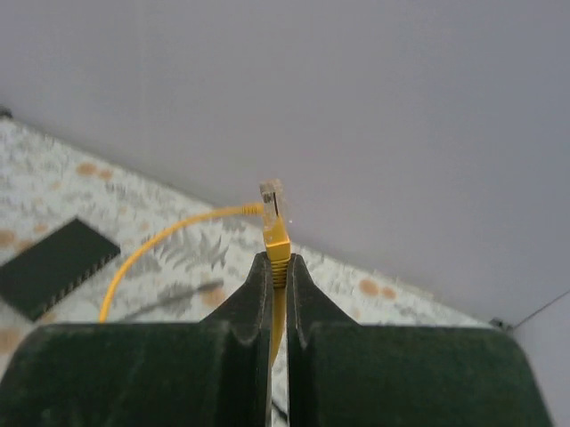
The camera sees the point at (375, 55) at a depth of 452 mm.
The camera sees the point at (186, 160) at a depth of 684 mm.
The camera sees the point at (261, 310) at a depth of 87 mm.
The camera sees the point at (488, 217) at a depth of 551 mm.
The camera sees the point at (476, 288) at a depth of 656 mm.
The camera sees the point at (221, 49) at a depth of 515 mm.
